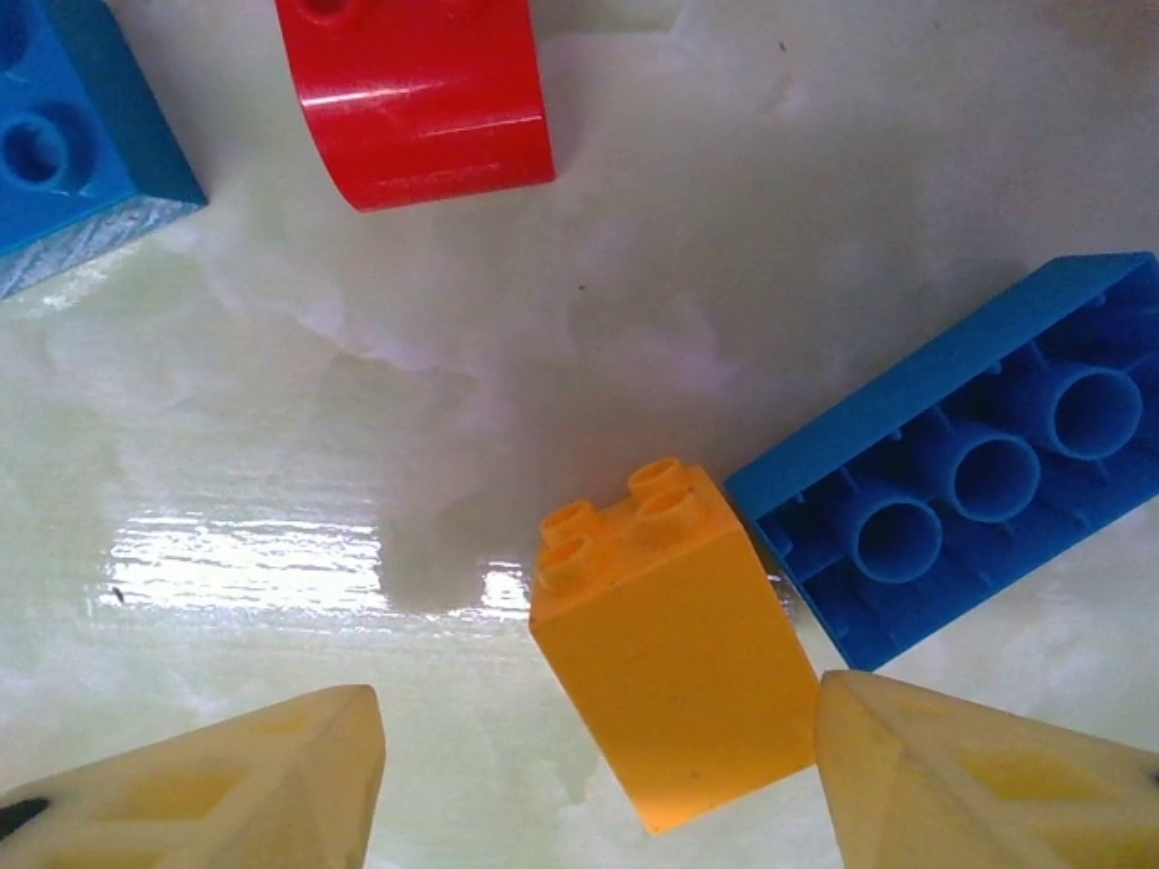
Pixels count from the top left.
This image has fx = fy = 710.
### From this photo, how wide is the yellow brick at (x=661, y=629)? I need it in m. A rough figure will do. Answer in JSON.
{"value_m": 0.03}

